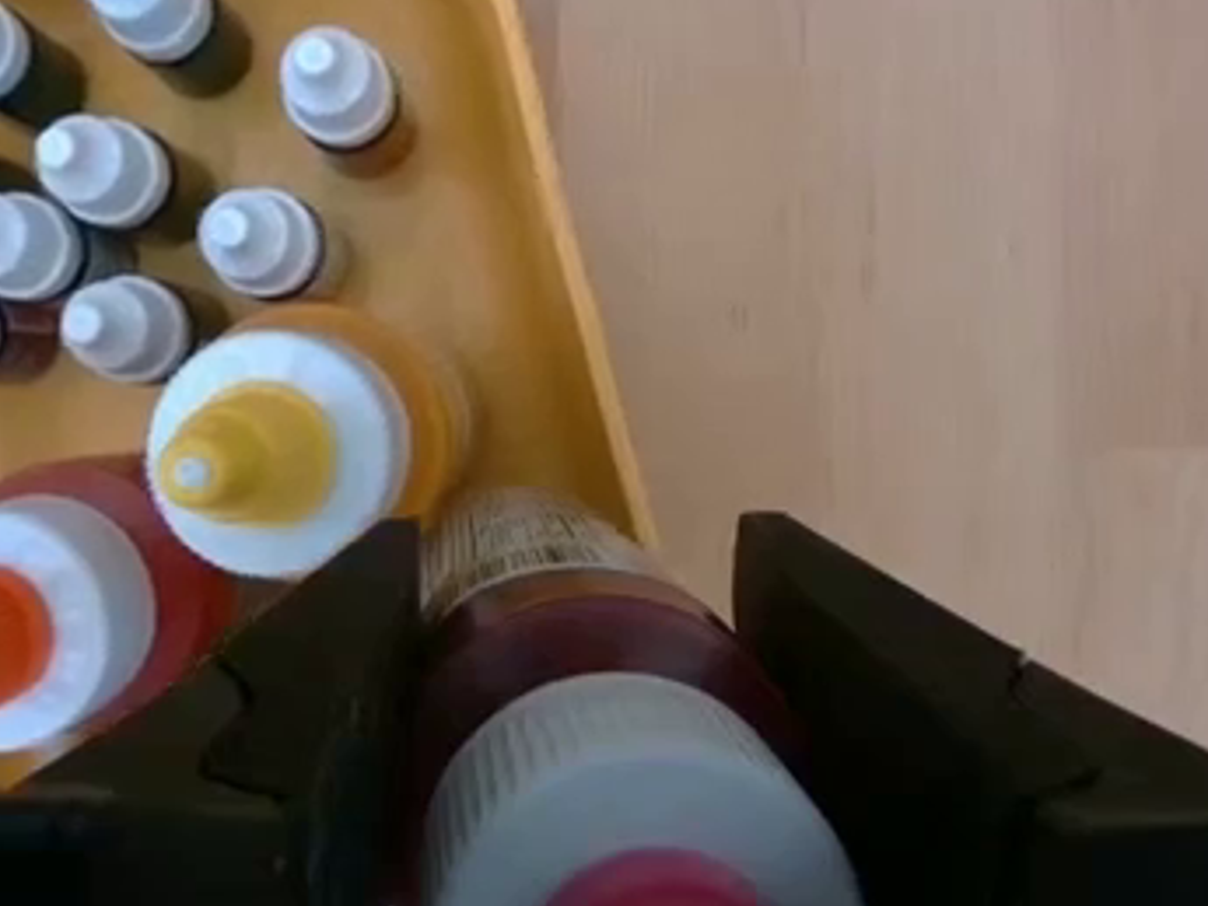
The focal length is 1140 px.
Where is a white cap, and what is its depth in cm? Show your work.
Location: (341, 92)
Edges: (337, 29), (337, 145)
Size in pixels = 145 - 29 = 116 px
Actual size ≈ 1.9 cm
Distance from the camera = focal length * actual size / size in pixels = 1140 * 1.9 / 116 = 18.7 cm
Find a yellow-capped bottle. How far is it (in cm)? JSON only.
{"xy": [309, 428], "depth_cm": 12.6}
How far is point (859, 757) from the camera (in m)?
0.077
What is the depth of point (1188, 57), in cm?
21.6
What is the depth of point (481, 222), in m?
0.221
